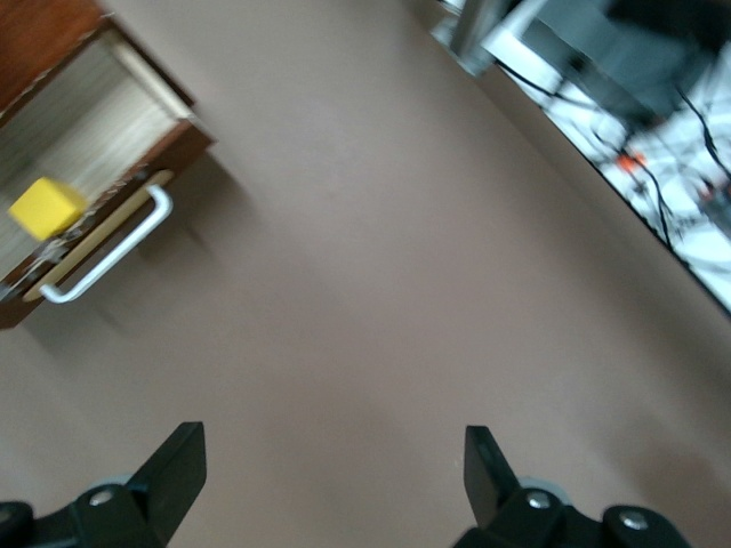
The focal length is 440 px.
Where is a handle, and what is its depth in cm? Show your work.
Position in the image: (47, 288)
Edges: (48, 298), (165, 192)
Size in the image = √((165 − 48)² + (298 − 192)²) = 158 px
True size ≈ 16.7 cm
Depth = focal length × true size ÷ size in the image = 440 × 16.7 ÷ 158 = 46.5 cm
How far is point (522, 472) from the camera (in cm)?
62.1
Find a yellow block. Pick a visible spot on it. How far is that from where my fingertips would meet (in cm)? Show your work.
Where the fingertips would meet: at (339, 436), depth ≈ 16.4 cm
Yellow block: at (51, 204), depth ≈ 44.3 cm
Forward = object depth − fingertip depth = 44.3 − 16.4 = 27.9 cm
Right of the fingertips ≈ -31.0 cm
Down from the fingertips ≈ -13.2 cm
Distance = √(forward² + right² + down²) = √(27.9² + (-31.0)² + (-13.2)²) = 43.7 cm
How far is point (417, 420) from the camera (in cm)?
62.2
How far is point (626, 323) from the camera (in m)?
0.619
